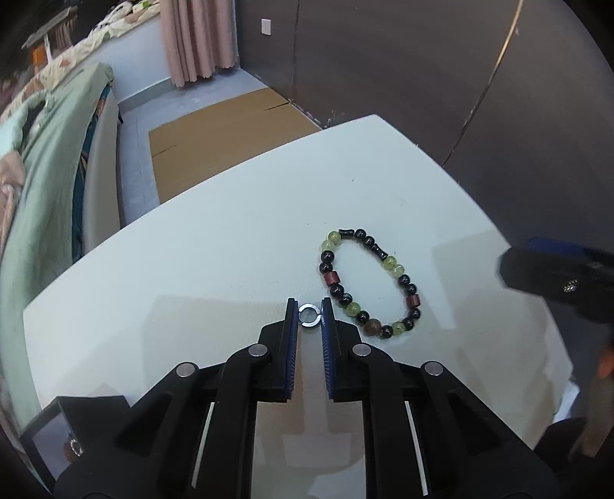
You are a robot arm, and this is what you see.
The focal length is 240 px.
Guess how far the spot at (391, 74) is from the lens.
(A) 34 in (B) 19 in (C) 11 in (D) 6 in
B
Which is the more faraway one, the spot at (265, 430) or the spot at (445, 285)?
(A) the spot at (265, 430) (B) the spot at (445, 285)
B
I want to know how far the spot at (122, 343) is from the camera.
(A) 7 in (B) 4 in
B
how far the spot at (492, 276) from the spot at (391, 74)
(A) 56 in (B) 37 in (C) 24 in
C
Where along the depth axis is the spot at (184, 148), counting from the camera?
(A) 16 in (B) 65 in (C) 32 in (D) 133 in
C
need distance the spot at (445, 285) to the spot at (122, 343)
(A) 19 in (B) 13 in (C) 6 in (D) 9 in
D
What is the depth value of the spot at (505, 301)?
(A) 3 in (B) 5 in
B
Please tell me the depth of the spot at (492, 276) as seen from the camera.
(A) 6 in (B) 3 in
A
